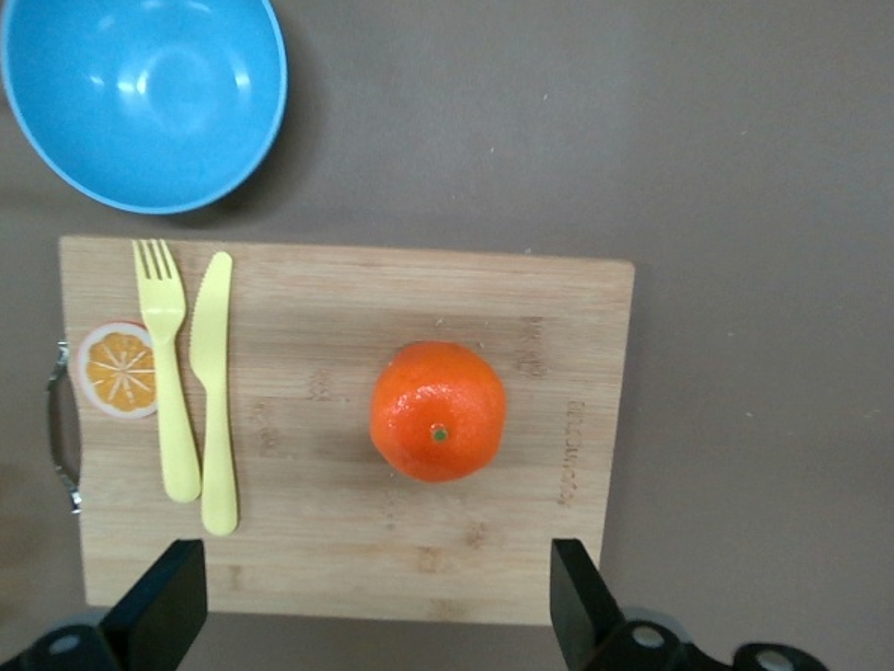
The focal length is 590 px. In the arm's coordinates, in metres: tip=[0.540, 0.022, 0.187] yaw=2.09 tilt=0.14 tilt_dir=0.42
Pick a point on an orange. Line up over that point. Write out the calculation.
Orange: pixel (440, 410)
Going straight down, the gripper lands at: (399, 392)
Gap right in the image ≈ 0.021 m
Gap up in the image ≈ -0.008 m
Image right, in the arm's axes = (cos(yaw), sin(yaw)) = (cos(2.09), sin(2.09)) = (-0.496, 0.868)
Image up, in the arm's axes = (-sin(yaw), cos(yaw)) = (-0.868, -0.496)
Move = gap right × image right + gap up × image up = 0.021 × (-0.496, 0.868) + (-0.008) × (-0.868, -0.496) = (-0.003, 0.022) m
Target = tip + move = (0.540, 0.022) + (-0.003, 0.022) = (0.537, 0.044) m
Distance to move = √((-0.003)² + 0.022²) = 0.022 m
Already lined up (within 0.02 m)? 0.022 ≥ 0.02, so no
